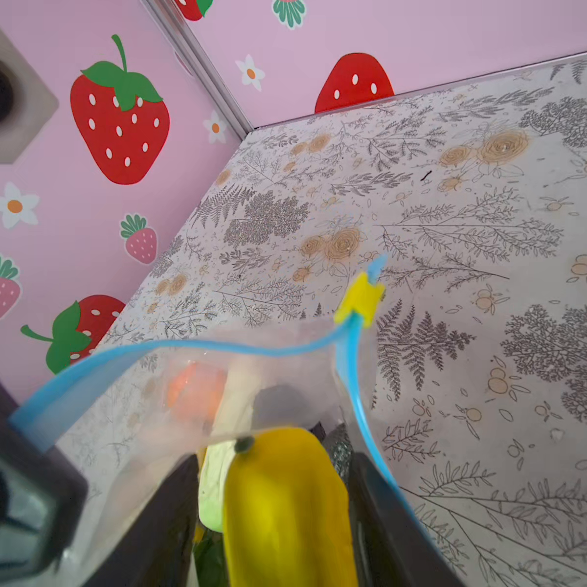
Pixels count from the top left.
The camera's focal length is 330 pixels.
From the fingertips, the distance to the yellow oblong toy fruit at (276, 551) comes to 1.7 cm.
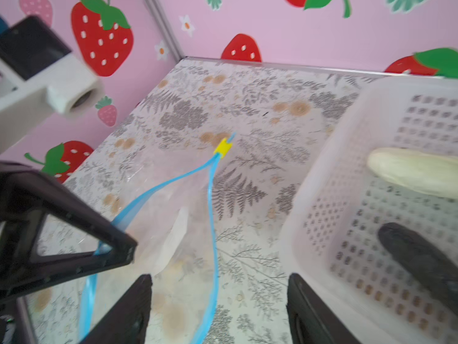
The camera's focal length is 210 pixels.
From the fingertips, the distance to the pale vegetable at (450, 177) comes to 29.3 cm.
